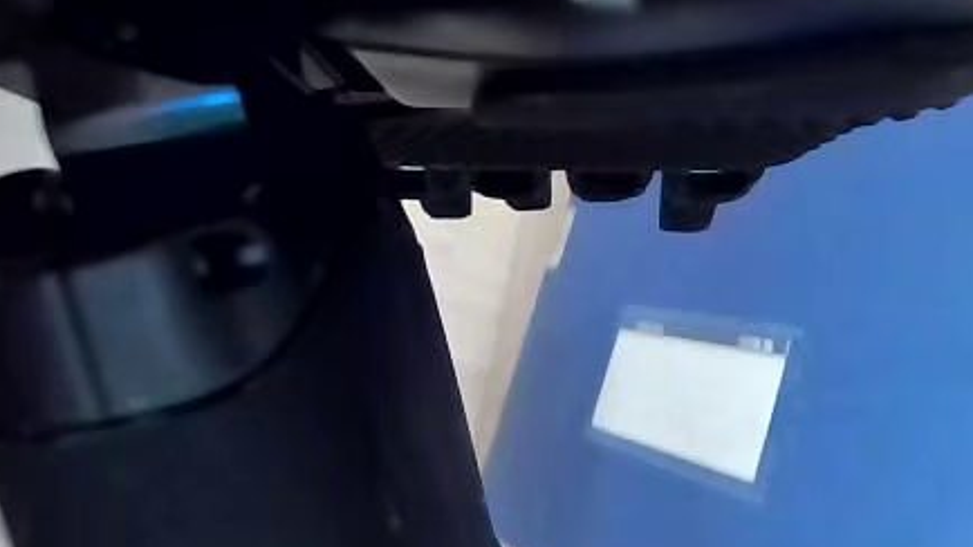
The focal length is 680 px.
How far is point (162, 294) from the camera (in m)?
0.045
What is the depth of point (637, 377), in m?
0.262
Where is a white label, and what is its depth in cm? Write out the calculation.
Pixel: (691, 400)
Edge pixels: (671, 455), (703, 341)
Span in the image = √((703 − 671)² + (455 − 341)²) = 118 px
Actual span ≈ 4.2 cm
Distance = focal length × actual span ÷ span in the image = 680 × 4.2 ÷ 118 = 24.2 cm
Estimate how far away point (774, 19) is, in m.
0.049
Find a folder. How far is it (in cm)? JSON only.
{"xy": [868, 527], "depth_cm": 18.4}
